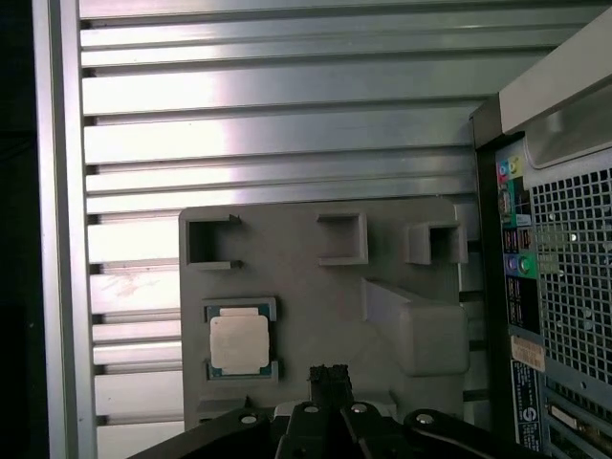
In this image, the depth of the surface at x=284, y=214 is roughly 11.7 in.
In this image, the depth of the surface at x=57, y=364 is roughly 11.7 in.
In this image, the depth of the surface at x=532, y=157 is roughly 9.7 in.
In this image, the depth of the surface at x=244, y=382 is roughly 11.0 in.
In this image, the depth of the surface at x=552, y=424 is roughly 10.6 in.
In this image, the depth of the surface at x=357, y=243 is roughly 10.7 in.
